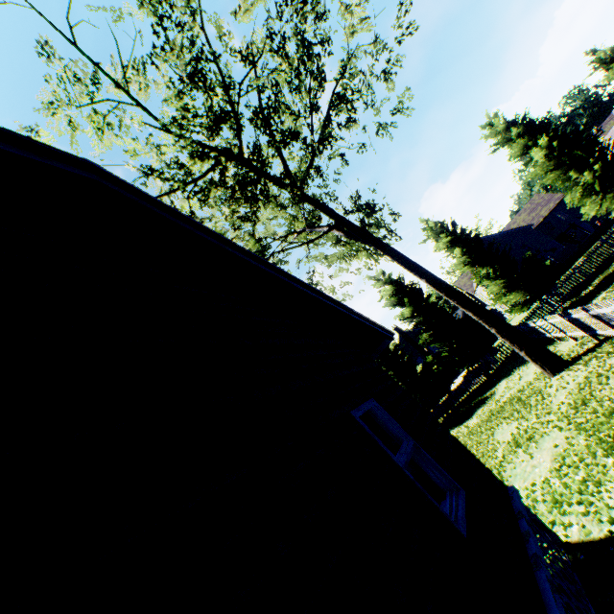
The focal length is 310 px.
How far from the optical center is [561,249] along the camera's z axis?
42.0m

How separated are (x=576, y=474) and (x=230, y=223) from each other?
17.2 metres

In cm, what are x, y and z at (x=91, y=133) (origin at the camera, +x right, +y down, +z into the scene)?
(-871, -700, 1241)

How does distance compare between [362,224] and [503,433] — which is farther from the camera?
[362,224]

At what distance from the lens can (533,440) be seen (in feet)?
27.9

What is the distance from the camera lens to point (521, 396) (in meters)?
12.4

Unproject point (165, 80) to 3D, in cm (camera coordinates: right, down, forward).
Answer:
(-604, -968, 1310)

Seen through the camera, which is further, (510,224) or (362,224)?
(510,224)

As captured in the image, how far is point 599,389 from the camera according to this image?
25.7 ft

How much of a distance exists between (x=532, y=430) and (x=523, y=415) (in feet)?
5.04

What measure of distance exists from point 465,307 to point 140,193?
13.0m

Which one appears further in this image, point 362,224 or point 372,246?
point 362,224

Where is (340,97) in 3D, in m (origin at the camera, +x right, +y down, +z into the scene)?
(1.37, -8.68, 12.72)

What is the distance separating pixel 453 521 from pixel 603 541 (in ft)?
10.7

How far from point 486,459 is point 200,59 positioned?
1776 centimetres

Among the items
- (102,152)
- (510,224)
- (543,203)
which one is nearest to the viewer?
(102,152)

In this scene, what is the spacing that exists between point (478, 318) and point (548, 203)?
55.2 meters

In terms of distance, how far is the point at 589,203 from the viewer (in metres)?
23.2

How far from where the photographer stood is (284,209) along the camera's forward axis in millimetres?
19547

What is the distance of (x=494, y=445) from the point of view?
34.6 ft

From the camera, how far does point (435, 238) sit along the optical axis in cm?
2791

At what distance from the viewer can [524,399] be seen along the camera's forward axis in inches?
470

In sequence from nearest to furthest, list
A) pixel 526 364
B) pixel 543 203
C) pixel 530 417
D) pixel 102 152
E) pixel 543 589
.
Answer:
pixel 543 589 < pixel 530 417 < pixel 102 152 < pixel 526 364 < pixel 543 203
